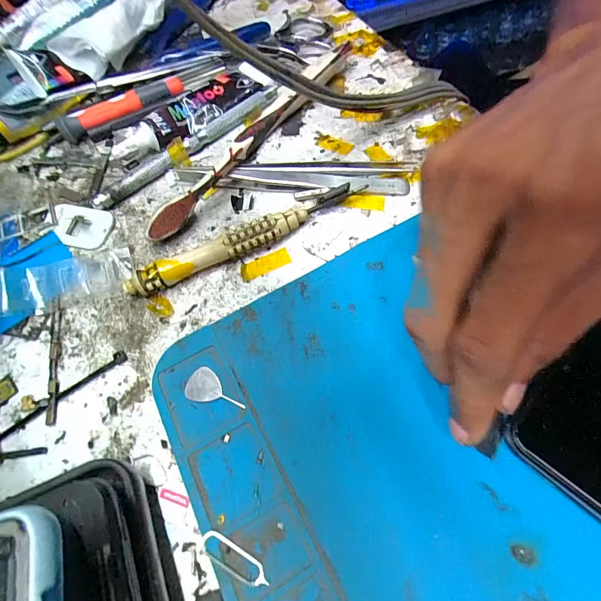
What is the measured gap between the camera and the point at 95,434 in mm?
146

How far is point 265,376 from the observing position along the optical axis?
0.493 ft

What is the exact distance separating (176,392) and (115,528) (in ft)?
0.18

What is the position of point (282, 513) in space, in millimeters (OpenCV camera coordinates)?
(-6, 77, 127)

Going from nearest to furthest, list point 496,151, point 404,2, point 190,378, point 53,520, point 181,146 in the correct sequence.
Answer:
1. point 53,520
2. point 496,151
3. point 190,378
4. point 181,146
5. point 404,2

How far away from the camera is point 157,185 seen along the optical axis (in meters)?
0.20

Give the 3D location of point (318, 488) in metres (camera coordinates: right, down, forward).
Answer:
(0.007, 0.070, 0.130)

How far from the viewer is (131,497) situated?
0.379 feet

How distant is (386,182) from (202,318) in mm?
120

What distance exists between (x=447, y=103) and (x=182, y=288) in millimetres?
192

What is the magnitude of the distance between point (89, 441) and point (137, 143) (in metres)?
0.16

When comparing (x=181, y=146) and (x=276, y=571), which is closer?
(x=276, y=571)

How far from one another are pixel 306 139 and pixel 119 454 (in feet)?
0.63

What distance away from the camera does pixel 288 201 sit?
19.1 cm

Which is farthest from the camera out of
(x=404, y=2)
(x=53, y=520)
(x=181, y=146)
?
(x=404, y=2)

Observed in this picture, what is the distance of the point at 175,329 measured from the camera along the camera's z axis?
0.539 ft

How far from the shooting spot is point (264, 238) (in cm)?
17.2

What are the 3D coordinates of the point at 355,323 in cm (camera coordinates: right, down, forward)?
(2.5, 1.0, 15.7)

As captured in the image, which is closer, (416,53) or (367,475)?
(367,475)

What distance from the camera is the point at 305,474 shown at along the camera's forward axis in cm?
13.3

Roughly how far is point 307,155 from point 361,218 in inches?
2.19

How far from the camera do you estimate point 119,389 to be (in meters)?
0.15

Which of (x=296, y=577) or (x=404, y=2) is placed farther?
(x=404, y=2)
